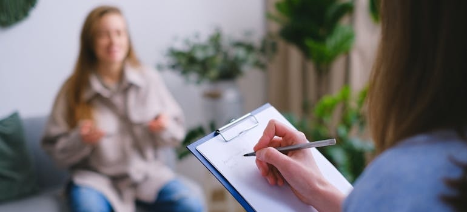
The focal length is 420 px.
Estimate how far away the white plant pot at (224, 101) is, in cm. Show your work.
Endpoints: (218, 81), (218, 127)
True size ≈ 24.8 cm
Size in the image = 127 − 81 = 46 px
Depth = focal length × true size ÷ size in the image = 420 × 24.8 ÷ 46 = 226.4 cm
